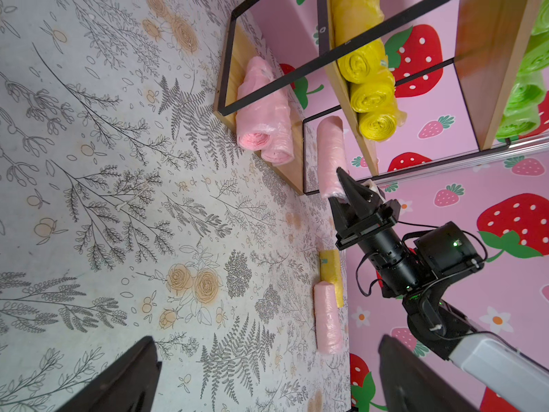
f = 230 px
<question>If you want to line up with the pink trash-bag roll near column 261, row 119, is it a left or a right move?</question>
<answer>I'm going with left.</answer>
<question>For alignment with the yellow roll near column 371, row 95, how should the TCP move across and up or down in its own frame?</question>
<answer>The in-plane displacement from the gripper axis to the yellow roll near column 371, row 95 amounts to 127 millimetres to the right and 82 millimetres up.</answer>
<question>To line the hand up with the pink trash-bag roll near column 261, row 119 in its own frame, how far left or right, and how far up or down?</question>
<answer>You'd move 16 millimetres to the left and 51 millimetres up.</answer>
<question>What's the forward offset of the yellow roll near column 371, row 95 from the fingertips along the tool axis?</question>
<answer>Around 267 millimetres to go.</answer>
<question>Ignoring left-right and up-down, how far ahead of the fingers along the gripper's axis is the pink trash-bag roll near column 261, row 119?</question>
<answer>About 296 millimetres, forward only.</answer>
